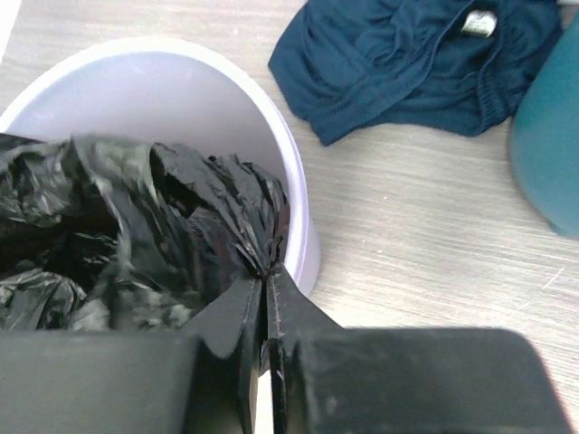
(1) Find the depth of the point at (x=316, y=33). [cm]
Solution: Looks like 48.0 cm.
(2) which one closer to camera, the point at (x=39, y=72) or the point at (x=355, y=301)?
Solution: Going with the point at (x=355, y=301).
(3) I need to know which of the point at (x=456, y=143) and the point at (x=73, y=46) is farther from the camera.
Solution: The point at (x=73, y=46) is the more distant one.
(4) How far apart, point to point, are the point at (x=73, y=46) and the point at (x=39, y=72)? [cm]
Solution: Just about 7.3 cm.
(5) For this image, determine the depth of the point at (x=568, y=237). [cm]
Solution: About 41.9 cm from the camera.
(6) Let me know the depth of the point at (x=547, y=318). [cm]
Solution: Maybe 41.4 cm.
